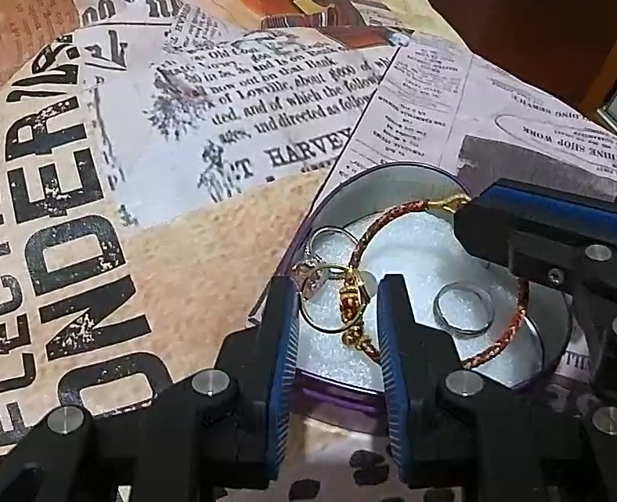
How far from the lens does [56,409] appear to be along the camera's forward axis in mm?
75

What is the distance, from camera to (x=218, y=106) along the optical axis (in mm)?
221

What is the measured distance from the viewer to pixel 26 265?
0.571 feet

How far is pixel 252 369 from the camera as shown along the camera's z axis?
9.1 centimetres

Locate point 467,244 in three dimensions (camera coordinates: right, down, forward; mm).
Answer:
(47, -1, 138)

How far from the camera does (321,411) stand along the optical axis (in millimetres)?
150

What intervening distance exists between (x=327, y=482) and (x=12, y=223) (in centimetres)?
15.9

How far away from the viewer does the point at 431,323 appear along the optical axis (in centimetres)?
15.7

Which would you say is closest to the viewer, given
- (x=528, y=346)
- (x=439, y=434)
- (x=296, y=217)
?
(x=439, y=434)

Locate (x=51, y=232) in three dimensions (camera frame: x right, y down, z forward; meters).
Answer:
(-0.108, -0.004, 0.182)

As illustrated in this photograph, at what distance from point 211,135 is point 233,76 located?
0.149 feet

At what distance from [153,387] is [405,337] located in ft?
0.327

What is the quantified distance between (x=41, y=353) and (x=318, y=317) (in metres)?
0.103

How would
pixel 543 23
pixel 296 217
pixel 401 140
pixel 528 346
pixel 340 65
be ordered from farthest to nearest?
pixel 543 23 > pixel 340 65 > pixel 401 140 > pixel 296 217 > pixel 528 346

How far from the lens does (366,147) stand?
23.0cm

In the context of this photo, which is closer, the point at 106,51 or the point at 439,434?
the point at 439,434

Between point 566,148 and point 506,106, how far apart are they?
44 millimetres

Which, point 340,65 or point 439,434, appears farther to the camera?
point 340,65

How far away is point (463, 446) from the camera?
0.073 meters

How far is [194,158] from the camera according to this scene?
0.207 metres

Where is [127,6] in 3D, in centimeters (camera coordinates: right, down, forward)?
(-15.2, -19.2, 33.5)

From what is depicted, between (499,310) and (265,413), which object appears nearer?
(265,413)

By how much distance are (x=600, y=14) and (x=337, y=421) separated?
1984mm
